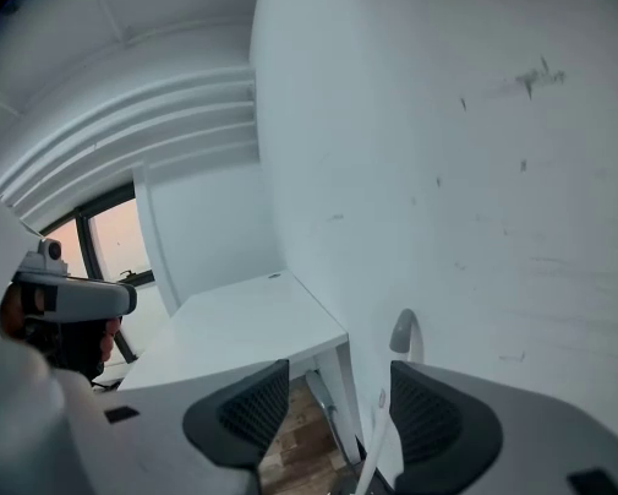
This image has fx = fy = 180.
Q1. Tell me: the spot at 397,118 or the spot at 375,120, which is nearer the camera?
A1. The spot at 397,118.

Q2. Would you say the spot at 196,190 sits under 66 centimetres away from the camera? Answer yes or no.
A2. No

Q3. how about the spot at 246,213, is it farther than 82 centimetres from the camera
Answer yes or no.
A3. Yes

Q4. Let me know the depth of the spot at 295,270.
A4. It's roughly 85.3 centimetres from the lens.

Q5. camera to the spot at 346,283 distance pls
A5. 32.4 centimetres or so.

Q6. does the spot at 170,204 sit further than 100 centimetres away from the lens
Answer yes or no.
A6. Yes

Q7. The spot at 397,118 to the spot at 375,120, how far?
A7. I get 3.3 centimetres.

